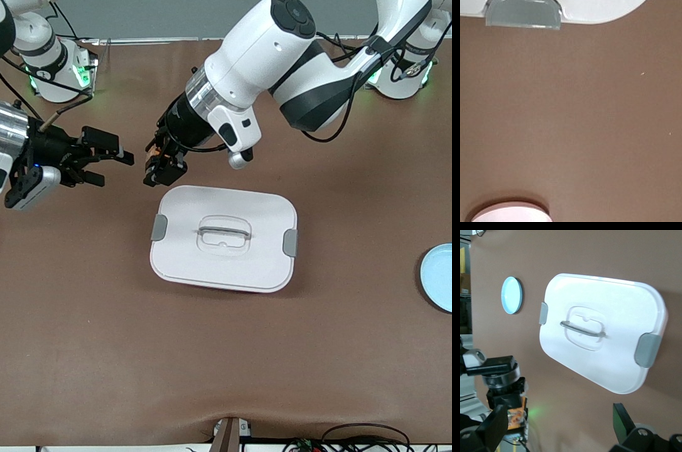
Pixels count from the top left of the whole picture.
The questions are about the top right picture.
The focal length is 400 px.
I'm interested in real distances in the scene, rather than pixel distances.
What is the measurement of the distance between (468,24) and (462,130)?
18.8 cm

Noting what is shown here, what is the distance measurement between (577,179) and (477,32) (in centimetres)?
37.4

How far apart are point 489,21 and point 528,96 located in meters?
0.279

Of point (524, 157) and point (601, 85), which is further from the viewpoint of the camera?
point (524, 157)

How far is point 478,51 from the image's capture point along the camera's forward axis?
538 millimetres

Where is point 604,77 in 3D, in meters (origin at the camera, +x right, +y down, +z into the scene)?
(0.050, -0.049, 0.613)

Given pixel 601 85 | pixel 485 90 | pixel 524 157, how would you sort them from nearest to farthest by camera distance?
pixel 485 90 < pixel 601 85 < pixel 524 157

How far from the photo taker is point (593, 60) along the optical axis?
1.921 ft

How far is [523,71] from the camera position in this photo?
57.4 centimetres

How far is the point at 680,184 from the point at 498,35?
53.6 centimetres

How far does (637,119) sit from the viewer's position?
27.22 inches

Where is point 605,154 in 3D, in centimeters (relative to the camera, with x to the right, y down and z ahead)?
(6.4, 8.2, 74.0)

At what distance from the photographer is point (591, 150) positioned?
726 millimetres

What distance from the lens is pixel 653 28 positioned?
568mm

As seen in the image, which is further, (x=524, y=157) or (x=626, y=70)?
(x=524, y=157)

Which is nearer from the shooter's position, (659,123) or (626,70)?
(626,70)

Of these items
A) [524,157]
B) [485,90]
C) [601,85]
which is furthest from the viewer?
[524,157]

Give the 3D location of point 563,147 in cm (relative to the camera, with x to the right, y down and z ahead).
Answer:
(-1.4, 6.5, 70.4)

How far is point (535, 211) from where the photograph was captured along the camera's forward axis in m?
0.796

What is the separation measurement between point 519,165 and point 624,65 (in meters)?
0.266

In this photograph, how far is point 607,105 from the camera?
0.654m

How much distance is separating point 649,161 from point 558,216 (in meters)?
0.237

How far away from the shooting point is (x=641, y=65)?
1.999ft
